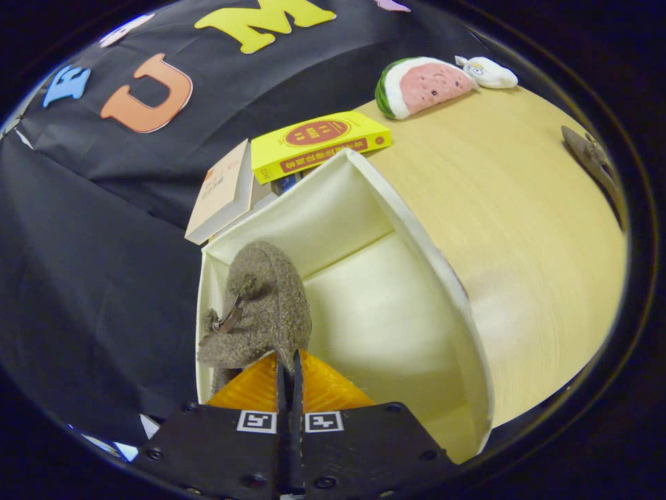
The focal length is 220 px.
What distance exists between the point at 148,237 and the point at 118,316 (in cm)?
38.1

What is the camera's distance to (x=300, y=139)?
0.40 m

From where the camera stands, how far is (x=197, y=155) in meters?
0.61

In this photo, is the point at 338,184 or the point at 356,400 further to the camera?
the point at 338,184

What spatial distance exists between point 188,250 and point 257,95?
746 millimetres

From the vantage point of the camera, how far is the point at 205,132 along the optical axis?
1.832ft

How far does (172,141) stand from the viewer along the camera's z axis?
1.732 ft

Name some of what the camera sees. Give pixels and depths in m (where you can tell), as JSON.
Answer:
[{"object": "wooden table", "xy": [528, 229]}, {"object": "tan book", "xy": [221, 194], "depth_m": 0.399}, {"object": "small white plush", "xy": [490, 73]}, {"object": "yellow book", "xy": [320, 142], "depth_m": 0.370}, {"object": "watermelon-slice plush", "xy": [427, 85]}, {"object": "open storage box", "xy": [375, 208]}]

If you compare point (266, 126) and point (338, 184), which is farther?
point (266, 126)

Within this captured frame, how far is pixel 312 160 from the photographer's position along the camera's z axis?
1.234 feet

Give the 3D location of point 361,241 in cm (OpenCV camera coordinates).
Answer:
(3.5, -1.2, 27.0)

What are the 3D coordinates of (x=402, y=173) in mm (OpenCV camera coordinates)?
(127, -152, 359)

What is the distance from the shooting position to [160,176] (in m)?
0.61

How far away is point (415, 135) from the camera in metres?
0.38

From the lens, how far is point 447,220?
0.28 m

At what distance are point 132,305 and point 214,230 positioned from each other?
552 millimetres

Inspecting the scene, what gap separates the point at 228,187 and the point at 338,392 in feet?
1.44

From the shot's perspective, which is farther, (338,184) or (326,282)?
(326,282)
